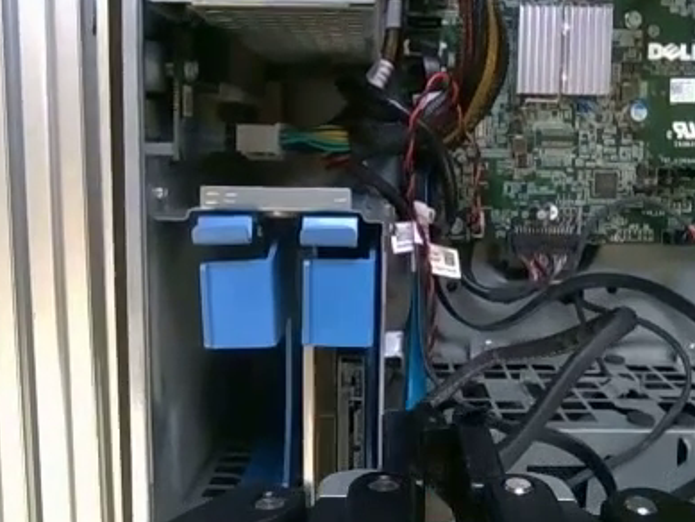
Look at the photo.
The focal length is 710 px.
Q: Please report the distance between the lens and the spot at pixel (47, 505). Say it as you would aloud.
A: three hundred eighty-nine millimetres
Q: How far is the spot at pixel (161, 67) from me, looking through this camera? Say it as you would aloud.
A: two hundred ten millimetres
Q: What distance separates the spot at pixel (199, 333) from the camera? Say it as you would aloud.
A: two hundred sixty-three millimetres
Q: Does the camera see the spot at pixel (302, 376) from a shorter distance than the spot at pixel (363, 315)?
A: no
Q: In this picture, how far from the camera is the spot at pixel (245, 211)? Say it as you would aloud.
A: two hundred eight millimetres
